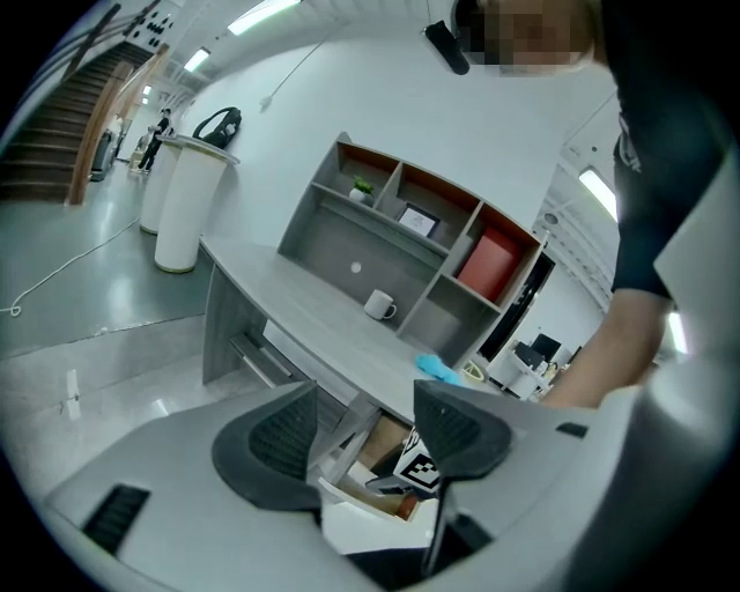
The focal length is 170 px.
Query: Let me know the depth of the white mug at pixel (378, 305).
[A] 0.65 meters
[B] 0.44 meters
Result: [A]
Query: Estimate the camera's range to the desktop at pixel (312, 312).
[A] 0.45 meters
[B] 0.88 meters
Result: [A]
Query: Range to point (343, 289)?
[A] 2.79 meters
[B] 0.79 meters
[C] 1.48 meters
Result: [B]
